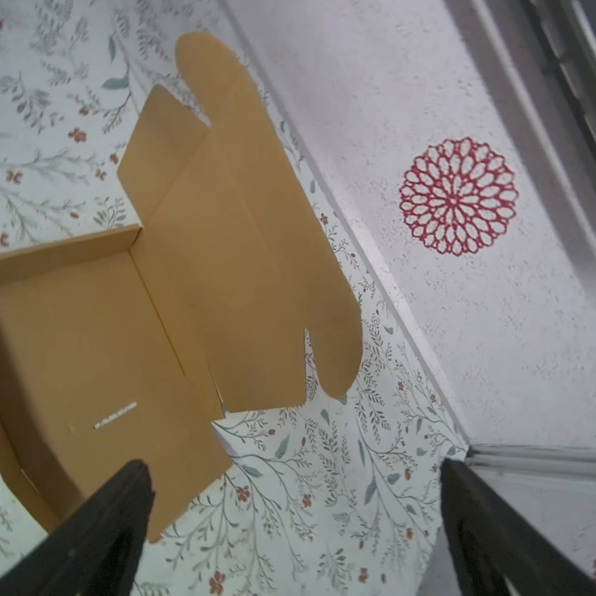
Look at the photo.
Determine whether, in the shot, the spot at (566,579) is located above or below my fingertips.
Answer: In the shot, the spot at (566,579) is below the fingertips.
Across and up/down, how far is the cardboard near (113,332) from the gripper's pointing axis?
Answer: Move the gripper 19.2 centimetres to the left and 10.1 centimetres down.
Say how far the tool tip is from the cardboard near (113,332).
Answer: Something like 31.4 centimetres.
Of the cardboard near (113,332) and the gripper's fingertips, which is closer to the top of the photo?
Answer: The cardboard near (113,332) is nearer the top of the photo than the gripper's fingertips.
